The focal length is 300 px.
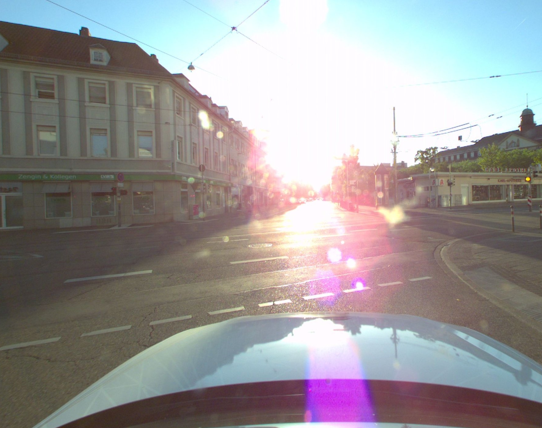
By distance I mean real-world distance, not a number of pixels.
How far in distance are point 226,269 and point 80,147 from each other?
70.7 ft

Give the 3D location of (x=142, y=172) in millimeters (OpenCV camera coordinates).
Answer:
(-9402, -3160, 24391)

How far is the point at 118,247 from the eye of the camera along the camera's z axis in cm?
1132

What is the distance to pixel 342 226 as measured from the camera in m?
14.6

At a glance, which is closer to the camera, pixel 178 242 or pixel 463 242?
pixel 463 242

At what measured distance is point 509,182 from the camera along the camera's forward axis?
34.5 metres

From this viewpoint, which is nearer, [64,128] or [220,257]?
[220,257]

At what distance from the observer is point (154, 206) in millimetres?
24737

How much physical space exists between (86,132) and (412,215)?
23.9 metres

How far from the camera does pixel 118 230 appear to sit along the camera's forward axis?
62.6 ft

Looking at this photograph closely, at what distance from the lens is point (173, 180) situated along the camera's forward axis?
2501cm

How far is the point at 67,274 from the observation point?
24.1ft

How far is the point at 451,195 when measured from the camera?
104 feet

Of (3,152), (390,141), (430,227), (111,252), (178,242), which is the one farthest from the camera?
(390,141)

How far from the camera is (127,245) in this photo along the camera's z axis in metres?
11.7

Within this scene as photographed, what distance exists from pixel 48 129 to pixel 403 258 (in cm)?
2534

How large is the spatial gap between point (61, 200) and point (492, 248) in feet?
85.0

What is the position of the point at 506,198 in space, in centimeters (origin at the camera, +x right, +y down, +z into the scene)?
(3135, -192, 3459)

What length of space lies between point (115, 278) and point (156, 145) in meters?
19.8

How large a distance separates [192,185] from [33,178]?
32.0 ft

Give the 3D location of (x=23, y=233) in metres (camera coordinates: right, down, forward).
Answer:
(-14.70, 1.07, 21.16)

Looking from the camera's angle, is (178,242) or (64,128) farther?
(64,128)

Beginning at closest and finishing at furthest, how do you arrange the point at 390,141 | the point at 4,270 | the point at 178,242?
1. the point at 4,270
2. the point at 178,242
3. the point at 390,141
